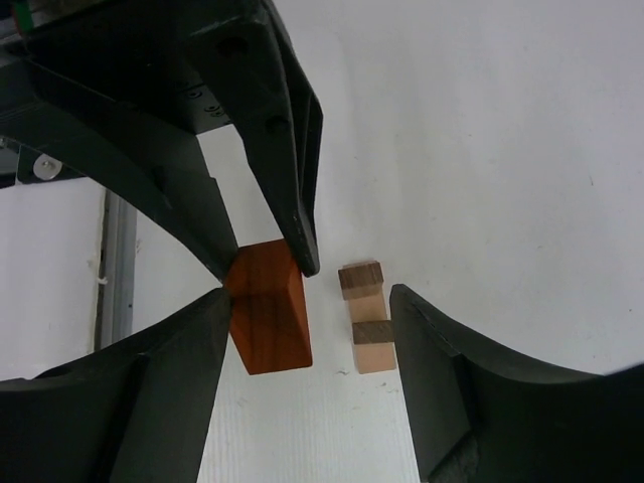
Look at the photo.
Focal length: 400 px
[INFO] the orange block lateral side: Left
